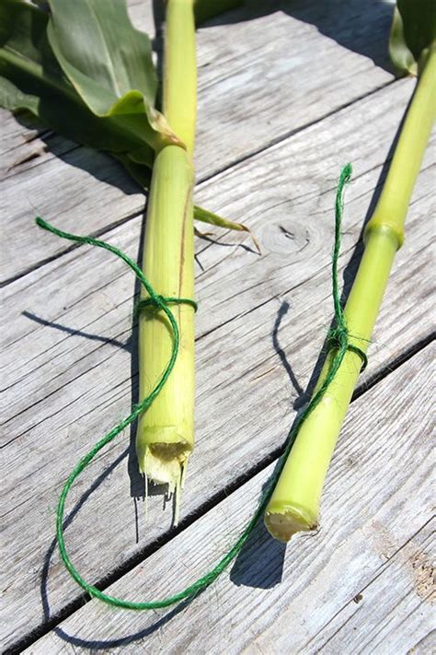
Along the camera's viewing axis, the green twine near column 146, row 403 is 613 millimetres out.
